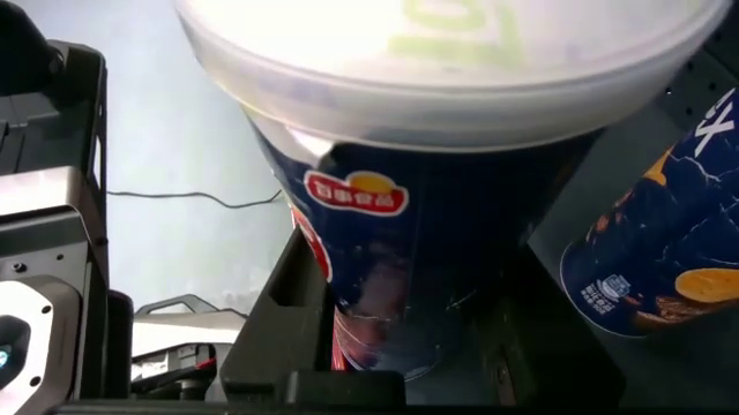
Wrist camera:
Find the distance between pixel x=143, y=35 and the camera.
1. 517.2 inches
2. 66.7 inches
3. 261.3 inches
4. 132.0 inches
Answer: 2
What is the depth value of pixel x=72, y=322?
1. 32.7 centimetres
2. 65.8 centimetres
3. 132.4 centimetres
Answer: 1
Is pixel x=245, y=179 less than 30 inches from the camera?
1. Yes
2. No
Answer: 2
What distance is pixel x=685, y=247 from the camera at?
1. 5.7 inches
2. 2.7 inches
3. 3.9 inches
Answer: 1
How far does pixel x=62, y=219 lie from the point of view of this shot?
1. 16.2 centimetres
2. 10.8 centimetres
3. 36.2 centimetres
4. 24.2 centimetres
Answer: 3
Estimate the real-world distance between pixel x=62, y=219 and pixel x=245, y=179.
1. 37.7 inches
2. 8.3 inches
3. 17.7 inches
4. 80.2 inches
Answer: 1
